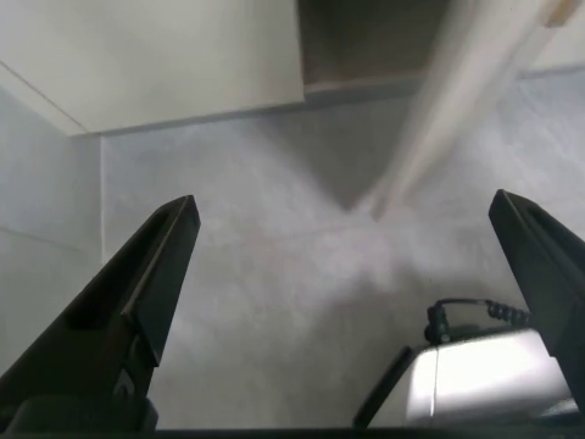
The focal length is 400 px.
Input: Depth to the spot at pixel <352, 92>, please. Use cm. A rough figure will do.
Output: Depth: 74cm.
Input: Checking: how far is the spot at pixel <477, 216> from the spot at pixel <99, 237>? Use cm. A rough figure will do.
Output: They're about 72cm apart.
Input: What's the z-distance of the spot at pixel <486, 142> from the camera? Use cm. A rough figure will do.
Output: Looks like 79cm.
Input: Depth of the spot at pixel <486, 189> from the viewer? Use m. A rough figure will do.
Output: 0.77m.
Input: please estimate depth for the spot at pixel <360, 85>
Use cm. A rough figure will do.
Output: 70cm from the camera.
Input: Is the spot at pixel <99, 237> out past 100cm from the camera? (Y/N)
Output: N
